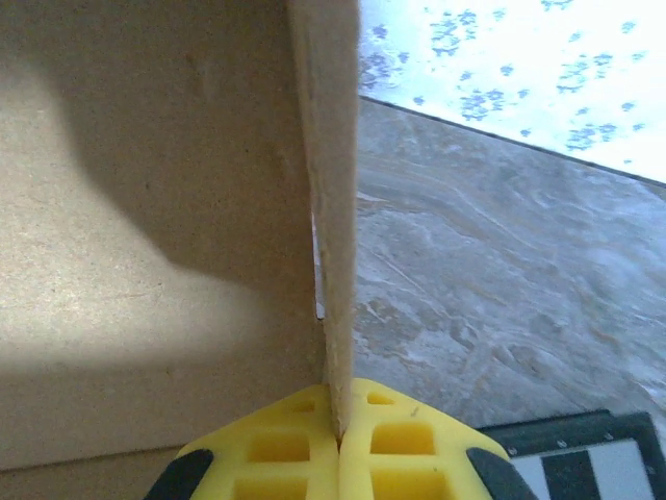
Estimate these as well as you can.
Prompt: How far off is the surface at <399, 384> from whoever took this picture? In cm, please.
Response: 33.2

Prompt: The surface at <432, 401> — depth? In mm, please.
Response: 332

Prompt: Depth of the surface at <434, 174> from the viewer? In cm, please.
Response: 40.2

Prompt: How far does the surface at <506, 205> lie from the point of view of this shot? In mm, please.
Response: 403

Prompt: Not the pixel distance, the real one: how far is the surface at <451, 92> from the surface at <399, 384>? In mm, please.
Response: 276

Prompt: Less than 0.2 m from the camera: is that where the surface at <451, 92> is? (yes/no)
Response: No.

